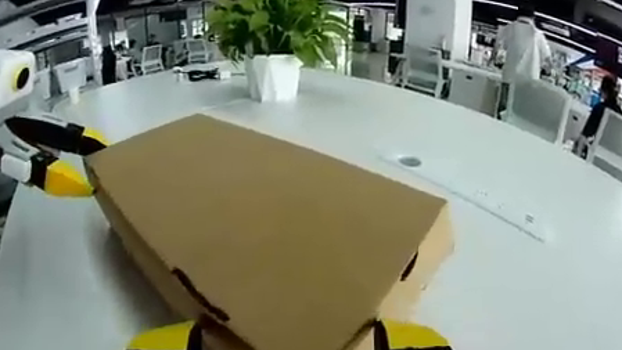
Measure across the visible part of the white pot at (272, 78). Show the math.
True size ≈ 13.6 cm
Opposite edges: (247, 76), (299, 78)
Size in pixels = √((299 - 247)² + (78 - 76)²) = 52 px
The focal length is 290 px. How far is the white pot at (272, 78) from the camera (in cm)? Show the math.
Distance = focal length · true size / size in pixels = 290 · 13.6 / 52 = 75.8 cm
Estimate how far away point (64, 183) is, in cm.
19.6
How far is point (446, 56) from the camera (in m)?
4.23
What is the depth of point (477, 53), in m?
4.14
